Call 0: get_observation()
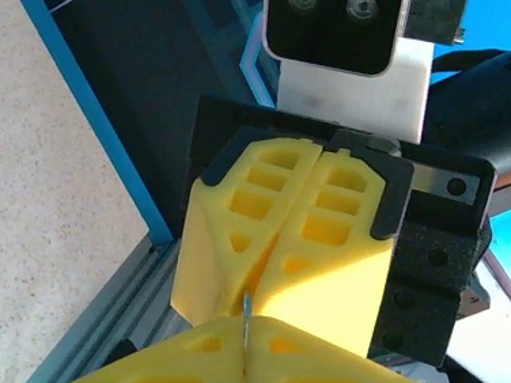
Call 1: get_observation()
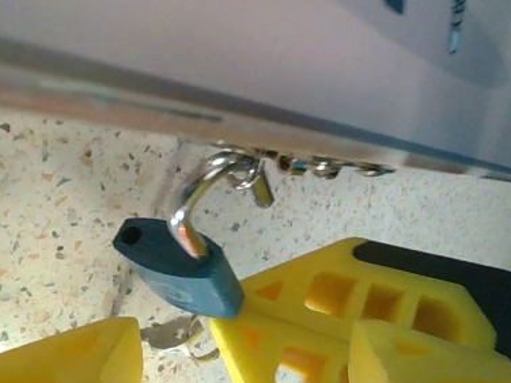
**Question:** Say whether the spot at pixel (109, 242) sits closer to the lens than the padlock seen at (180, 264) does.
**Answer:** No.

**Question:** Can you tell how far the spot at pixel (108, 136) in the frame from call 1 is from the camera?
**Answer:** It's about 13.8 centimeters away.

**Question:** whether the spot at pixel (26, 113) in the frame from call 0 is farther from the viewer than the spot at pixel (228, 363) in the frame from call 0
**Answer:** Yes.

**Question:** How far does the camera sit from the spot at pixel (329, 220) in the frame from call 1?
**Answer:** 24.0 centimeters or so.

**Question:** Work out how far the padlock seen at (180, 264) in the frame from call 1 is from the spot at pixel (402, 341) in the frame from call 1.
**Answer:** It comes to 4.9 centimeters.

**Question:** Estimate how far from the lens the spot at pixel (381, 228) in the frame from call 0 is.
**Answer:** The camera is 12.4 centimeters from the spot at pixel (381, 228) in the frame from call 0.

